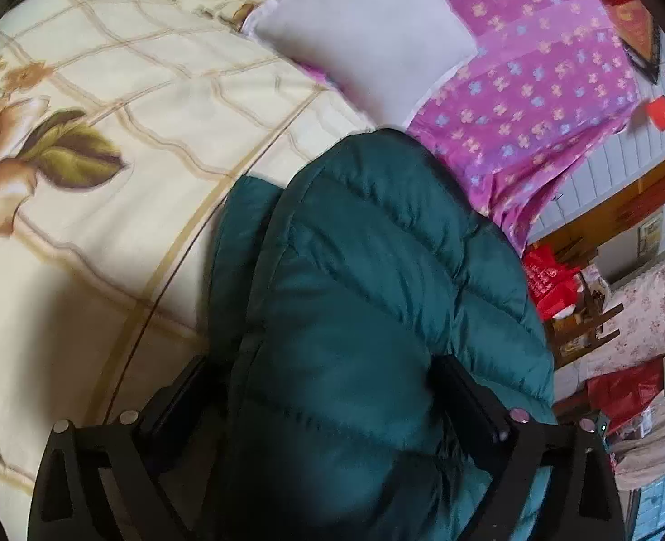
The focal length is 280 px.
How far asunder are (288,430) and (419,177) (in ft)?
0.353

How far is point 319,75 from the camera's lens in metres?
0.411

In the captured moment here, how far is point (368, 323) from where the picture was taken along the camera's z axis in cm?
8.6

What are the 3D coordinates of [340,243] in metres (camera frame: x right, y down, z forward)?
(0.003, -0.009, 0.090)

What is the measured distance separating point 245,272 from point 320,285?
1.46 inches

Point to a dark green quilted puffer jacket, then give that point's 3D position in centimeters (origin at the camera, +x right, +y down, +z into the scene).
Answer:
(371,270), at (1.3, 0.0, 9.3)

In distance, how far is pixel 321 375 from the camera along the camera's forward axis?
70 millimetres

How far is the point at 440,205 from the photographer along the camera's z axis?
0.117 metres

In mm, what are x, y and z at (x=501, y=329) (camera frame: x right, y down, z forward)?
(86, 29, 120)

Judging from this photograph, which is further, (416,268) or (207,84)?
(207,84)

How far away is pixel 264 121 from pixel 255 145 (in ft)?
0.141

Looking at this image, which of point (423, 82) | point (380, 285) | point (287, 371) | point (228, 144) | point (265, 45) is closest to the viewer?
point (287, 371)

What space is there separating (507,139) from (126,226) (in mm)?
938

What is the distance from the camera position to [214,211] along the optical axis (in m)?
0.145

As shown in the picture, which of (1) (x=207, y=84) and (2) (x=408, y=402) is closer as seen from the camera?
(2) (x=408, y=402)

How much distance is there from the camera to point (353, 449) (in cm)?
6.4

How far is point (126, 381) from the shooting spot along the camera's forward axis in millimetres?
80

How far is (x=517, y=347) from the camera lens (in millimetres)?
121
